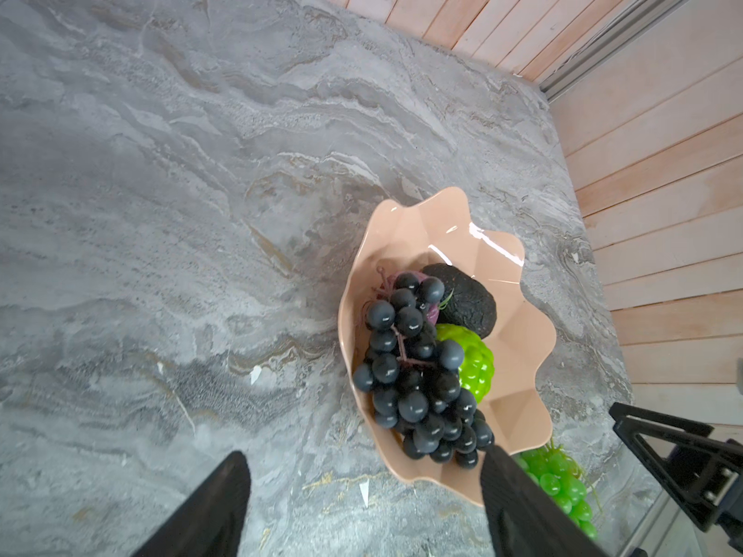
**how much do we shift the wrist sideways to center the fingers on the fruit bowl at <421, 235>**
right 61 millimeters

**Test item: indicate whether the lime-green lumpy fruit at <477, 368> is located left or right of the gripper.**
right

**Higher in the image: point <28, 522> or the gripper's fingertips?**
the gripper's fingertips

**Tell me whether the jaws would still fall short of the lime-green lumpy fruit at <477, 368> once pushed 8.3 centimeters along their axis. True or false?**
true

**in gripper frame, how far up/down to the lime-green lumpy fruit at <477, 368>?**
down 80 millimeters

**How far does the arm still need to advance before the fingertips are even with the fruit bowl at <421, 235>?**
240 millimeters

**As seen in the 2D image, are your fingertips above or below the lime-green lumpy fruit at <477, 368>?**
below

